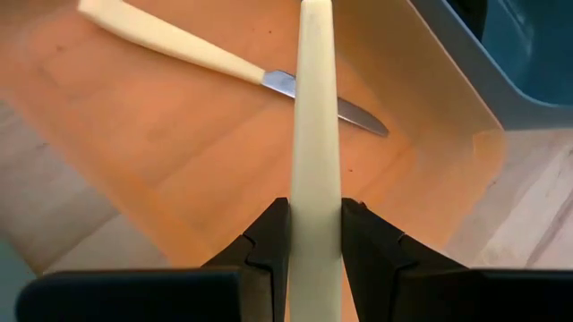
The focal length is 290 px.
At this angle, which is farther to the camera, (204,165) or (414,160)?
(414,160)

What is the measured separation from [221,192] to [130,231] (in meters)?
0.057

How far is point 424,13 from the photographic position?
0.168 m

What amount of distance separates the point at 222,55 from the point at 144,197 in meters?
0.100

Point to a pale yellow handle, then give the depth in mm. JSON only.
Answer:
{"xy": [315, 107], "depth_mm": 100}

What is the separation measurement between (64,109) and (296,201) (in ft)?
0.500

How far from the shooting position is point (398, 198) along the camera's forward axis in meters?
0.229

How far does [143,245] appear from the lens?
17.0cm

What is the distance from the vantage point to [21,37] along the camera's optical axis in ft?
0.523

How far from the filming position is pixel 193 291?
0.035m

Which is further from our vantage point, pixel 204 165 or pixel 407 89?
pixel 407 89

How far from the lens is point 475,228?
0.826 feet

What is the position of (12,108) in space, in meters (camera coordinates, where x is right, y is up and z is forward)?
(-0.150, 0.030, 0.156)

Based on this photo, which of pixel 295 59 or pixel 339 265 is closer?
pixel 339 265

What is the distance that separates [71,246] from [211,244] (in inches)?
2.98

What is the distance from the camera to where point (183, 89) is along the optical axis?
184 mm

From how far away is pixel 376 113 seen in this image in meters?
0.229

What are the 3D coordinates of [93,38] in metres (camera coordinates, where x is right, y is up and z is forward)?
(-0.116, 0.074, 0.171)
